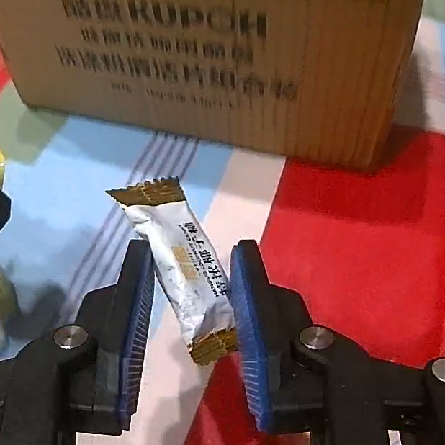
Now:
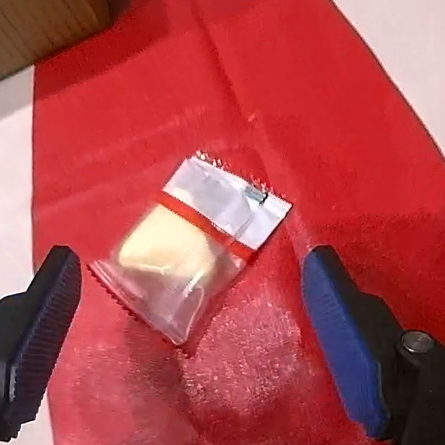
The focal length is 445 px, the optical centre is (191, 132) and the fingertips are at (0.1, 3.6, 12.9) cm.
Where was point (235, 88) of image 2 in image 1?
out of view
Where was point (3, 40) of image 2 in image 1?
[279, 129]
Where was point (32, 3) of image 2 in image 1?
[330, 119]
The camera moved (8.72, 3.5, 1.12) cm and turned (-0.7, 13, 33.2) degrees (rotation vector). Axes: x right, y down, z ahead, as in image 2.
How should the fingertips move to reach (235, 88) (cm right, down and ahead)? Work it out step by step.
In image 1: out of view, so can't triangulate
Estimated depth ≈ 18.3 cm
Right of the camera = (x − centre x) × depth ÷ focal length = (235 − 191) × 18.3 ÷ 445 = 1.8 cm
Down from the camera = (y − centre y) × depth ÷ focal length = (88 − 132) × 18.3 ÷ 445 = -1.8 cm
Offset = (right, down, depth) − fingertips = (1.8, -1.8, 18.3) − (0.1, 3.6, 12.9) = (1.7, -5.4, 5.4) cm
Between the fingers? no
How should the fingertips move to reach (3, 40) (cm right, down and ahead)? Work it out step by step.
In image 1: (279, 129)
Lens distortion: too large to triangulate
Estimated depth ≈ 21.9 cm
Right of the camera ≈ -10.1 cm
Down from the camera ≈ -4.9 cm
Offset = (right, down, depth) − fingertips = (-10.1, -4.9, 21.9) − (0.1, 3.6, 12.9) = (-10.2, -8.5, 9.0) cm
Between the fingers? no
